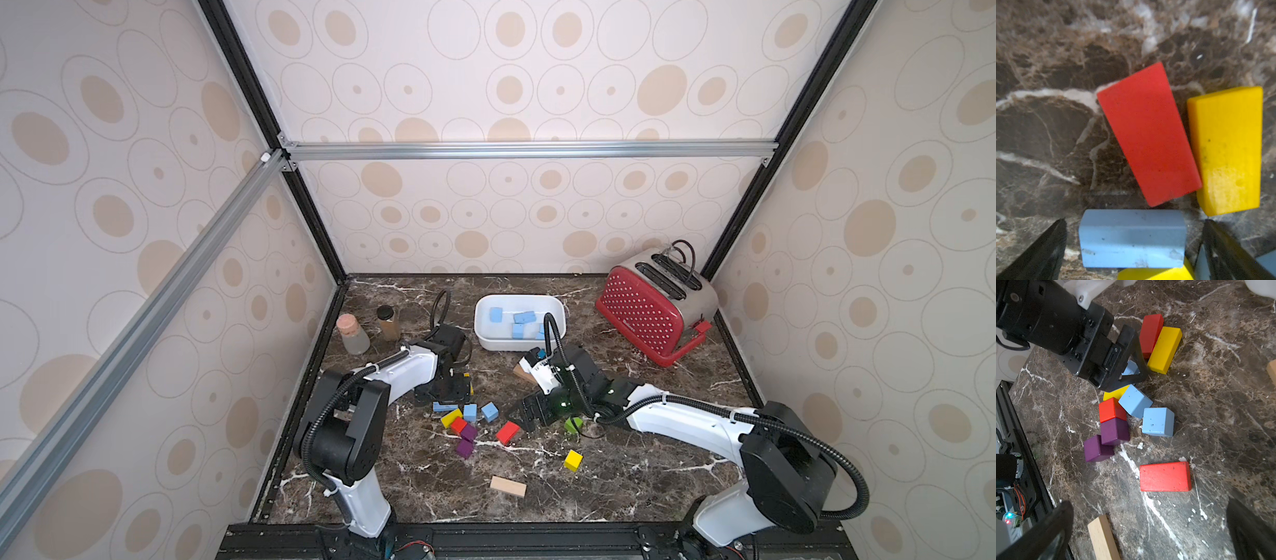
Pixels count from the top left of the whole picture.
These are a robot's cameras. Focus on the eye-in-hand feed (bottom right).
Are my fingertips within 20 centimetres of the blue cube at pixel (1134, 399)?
Yes
